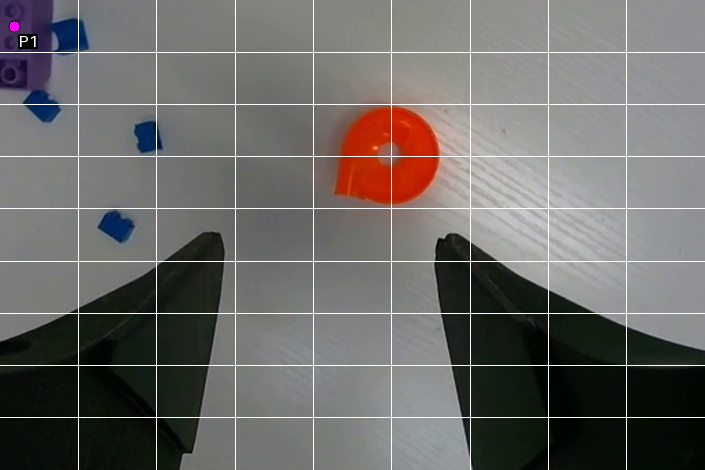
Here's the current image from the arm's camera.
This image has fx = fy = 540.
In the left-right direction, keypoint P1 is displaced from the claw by 16.2 centimeters left.
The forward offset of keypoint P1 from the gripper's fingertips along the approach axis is 15.4 centimeters.
